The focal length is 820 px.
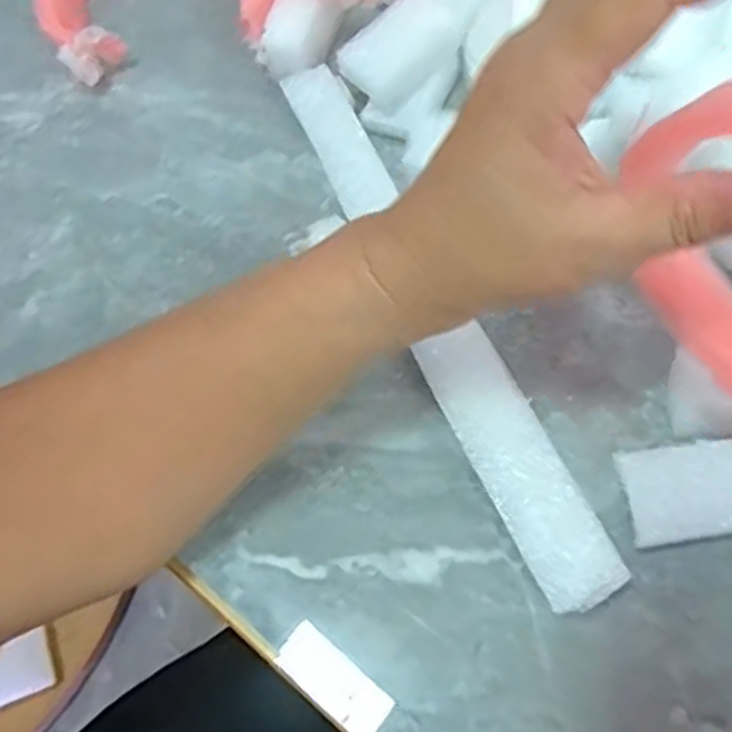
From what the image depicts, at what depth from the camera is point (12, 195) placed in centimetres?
38.3

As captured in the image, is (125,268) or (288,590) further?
(125,268)

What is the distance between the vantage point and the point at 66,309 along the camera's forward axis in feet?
1.17

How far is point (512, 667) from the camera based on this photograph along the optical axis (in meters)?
0.28

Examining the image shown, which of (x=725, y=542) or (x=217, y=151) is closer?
(x=725, y=542)

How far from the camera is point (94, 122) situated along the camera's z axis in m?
0.39

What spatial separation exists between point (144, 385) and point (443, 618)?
129 millimetres

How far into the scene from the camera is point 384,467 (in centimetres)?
31.5

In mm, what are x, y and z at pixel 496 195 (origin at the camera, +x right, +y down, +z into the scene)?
(34, -44, 207)

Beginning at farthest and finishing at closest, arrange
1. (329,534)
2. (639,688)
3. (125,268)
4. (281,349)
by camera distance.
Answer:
(125,268) > (329,534) > (639,688) > (281,349)

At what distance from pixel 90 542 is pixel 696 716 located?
0.20 meters

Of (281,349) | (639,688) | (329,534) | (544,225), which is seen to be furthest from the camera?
(329,534)

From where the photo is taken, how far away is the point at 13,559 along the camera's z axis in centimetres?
27.2

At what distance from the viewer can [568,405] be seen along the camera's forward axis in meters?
0.32

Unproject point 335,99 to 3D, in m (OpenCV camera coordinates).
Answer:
(-0.014, -0.118, 0.355)

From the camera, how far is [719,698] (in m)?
0.28

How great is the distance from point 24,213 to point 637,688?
1.037 ft

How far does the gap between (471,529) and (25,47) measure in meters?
0.32

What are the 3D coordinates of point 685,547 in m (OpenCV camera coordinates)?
(0.114, 0.065, 0.293)

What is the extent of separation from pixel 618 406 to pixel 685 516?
0.176 ft

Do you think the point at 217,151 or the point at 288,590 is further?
the point at 217,151

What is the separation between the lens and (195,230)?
36.3cm

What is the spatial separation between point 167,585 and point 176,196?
71.7 cm
